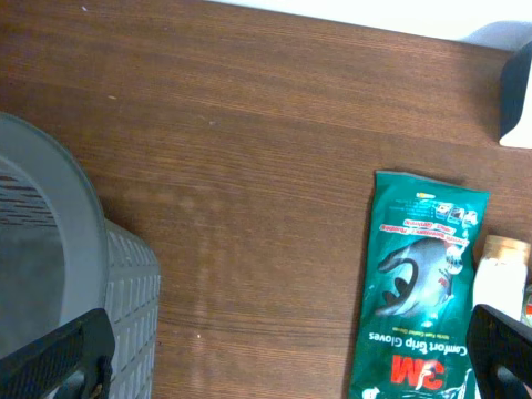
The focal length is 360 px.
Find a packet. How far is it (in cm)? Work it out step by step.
Pixel: (410, 358)
Endpoints: (364, 283), (471, 297)
Apparent size = sqrt((471 - 364)^2 + (297 - 283)^2) = 108 px
Real size: about 12.6 cm
Distance = focal length * real size / apparent size = 360 * 12.6 / 108 = 42.0 cm
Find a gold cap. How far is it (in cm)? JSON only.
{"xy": [504, 248], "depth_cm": 41.4}
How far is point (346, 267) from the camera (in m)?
0.440
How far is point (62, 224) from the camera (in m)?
0.150
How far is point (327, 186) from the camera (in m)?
0.454
